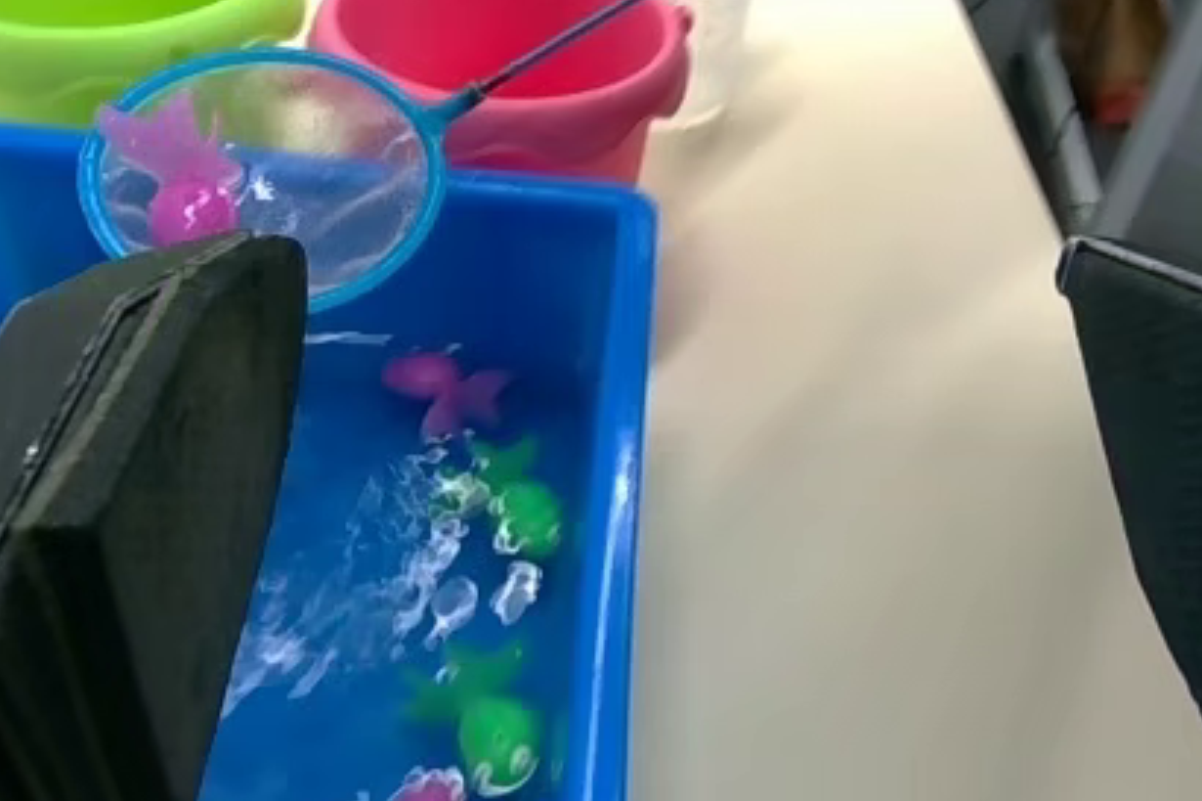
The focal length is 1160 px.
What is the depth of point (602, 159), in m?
0.28
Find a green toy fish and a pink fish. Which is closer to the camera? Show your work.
Green toy fish: at (502, 729), depth ≈ 22.9 cm
Pink fish: at (455, 400), depth ≈ 30.3 cm
Compare the depths: 22.9 < 30.3
Closer: green toy fish
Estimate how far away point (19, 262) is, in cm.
30.9
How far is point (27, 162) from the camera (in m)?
0.29
